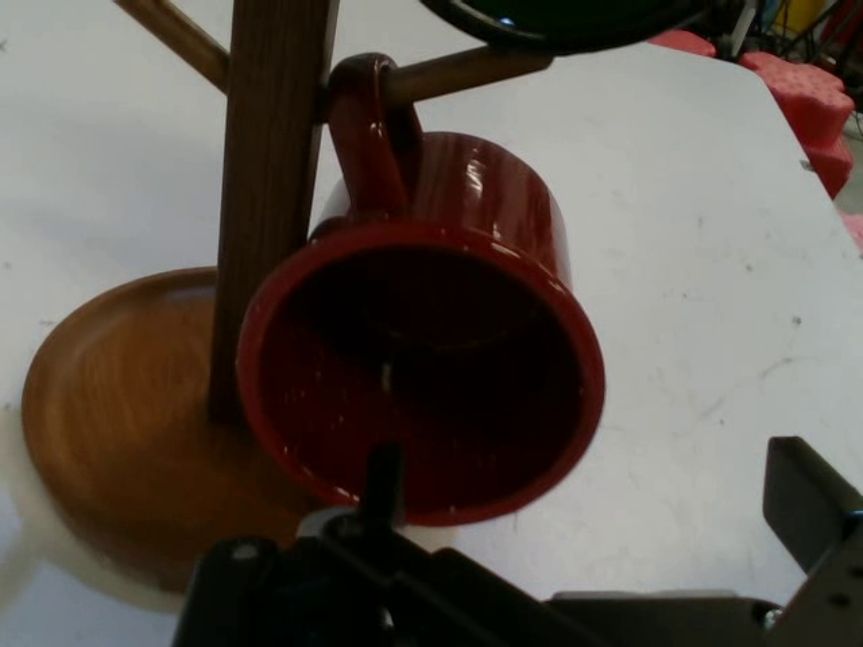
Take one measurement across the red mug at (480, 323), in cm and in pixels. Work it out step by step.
Physical size ≈ 8.4 cm
Edge pixels: (291, 256), (601, 367)
Apparent size = √((601 − 291)² + (367 − 256)²) = 329 px
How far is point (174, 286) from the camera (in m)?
0.328
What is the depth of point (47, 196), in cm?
40.0
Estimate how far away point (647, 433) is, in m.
0.357
